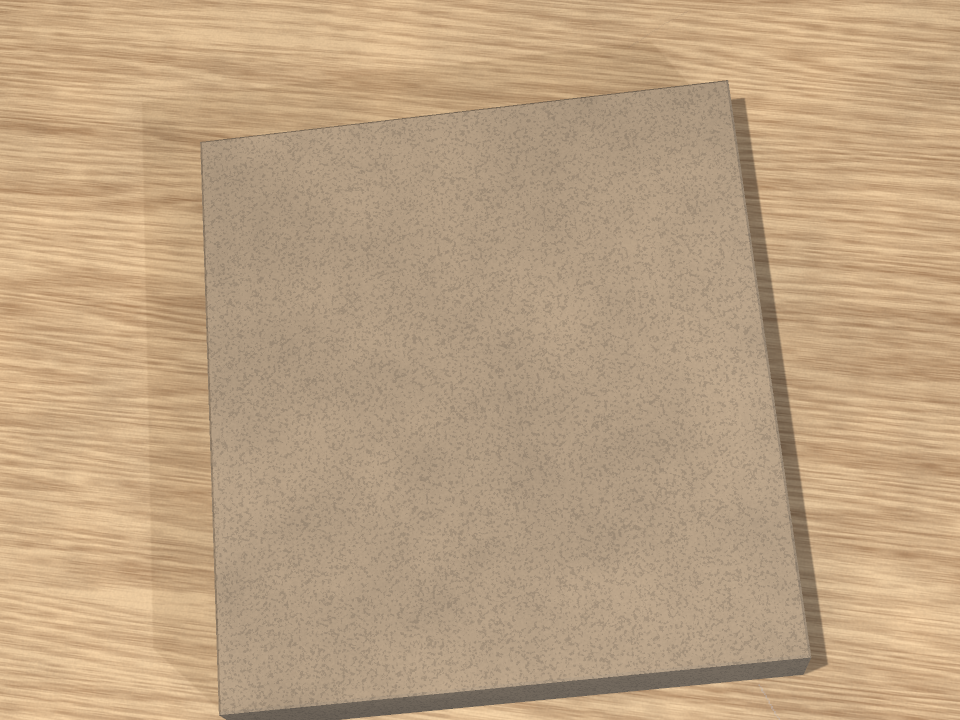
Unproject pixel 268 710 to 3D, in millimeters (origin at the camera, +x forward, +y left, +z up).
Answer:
(534, 63, -104)

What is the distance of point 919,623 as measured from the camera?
1.822 feet

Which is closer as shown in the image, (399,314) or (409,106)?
(399,314)

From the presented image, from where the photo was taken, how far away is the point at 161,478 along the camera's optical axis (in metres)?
0.594

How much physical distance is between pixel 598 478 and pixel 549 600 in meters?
0.040

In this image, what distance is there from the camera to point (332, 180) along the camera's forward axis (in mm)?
588

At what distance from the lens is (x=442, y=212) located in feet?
1.905

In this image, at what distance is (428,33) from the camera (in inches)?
25.16

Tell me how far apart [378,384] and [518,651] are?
95 mm

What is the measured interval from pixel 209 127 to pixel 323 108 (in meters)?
0.041

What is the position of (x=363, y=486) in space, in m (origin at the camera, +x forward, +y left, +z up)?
(0.553, 0.036, -0.039)

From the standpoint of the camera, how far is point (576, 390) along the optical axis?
0.557 meters

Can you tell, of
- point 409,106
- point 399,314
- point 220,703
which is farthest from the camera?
point 409,106

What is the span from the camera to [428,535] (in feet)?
1.790

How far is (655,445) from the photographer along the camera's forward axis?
54.8cm

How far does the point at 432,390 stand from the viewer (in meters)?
0.561

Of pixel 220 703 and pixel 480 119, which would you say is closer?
pixel 220 703

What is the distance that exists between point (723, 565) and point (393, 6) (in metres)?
0.240

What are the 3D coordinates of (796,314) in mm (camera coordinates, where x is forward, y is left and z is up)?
(592, -104, 15)

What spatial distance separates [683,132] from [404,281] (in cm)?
10.2

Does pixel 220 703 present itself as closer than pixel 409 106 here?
Yes

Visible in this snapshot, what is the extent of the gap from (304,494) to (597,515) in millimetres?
90

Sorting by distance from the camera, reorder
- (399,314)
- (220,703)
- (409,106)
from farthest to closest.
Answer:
(409,106), (399,314), (220,703)
